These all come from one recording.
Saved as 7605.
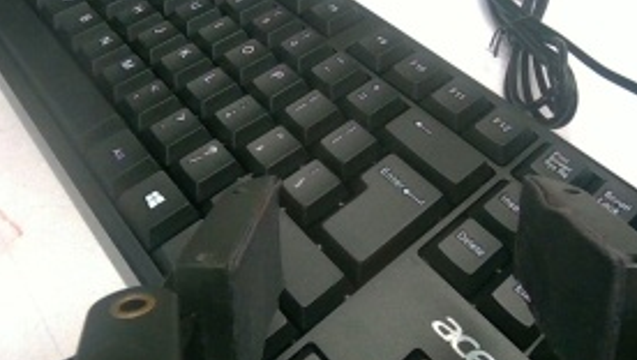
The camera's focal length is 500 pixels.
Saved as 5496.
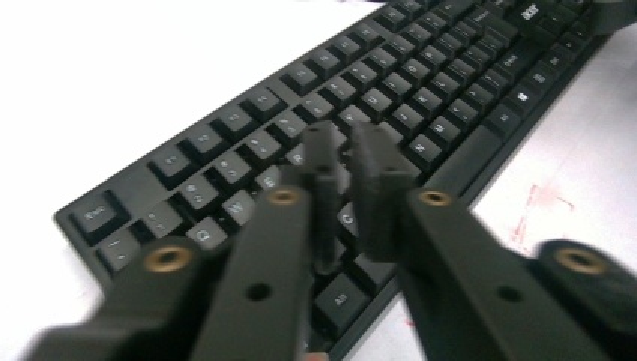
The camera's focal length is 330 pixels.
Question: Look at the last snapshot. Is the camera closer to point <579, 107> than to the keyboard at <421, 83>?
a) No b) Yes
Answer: a) No

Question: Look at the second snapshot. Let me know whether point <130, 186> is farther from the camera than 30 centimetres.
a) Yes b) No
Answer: b) No

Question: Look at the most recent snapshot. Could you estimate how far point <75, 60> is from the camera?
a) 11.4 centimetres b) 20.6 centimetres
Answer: b) 20.6 centimetres

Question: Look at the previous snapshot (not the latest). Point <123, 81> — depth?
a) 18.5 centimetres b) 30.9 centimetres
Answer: a) 18.5 centimetres

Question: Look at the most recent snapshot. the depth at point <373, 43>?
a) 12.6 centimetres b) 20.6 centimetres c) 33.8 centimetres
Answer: b) 20.6 centimetres

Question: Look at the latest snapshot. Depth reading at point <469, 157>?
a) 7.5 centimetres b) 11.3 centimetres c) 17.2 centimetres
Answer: c) 17.2 centimetres

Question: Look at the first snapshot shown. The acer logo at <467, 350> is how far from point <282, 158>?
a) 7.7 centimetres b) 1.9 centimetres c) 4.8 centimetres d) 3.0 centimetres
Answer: a) 7.7 centimetres

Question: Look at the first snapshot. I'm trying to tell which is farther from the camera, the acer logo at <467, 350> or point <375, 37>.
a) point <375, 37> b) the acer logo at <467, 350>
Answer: a) point <375, 37>

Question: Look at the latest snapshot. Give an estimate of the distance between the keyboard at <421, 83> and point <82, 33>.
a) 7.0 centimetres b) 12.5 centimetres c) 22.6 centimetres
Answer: c) 22.6 centimetres

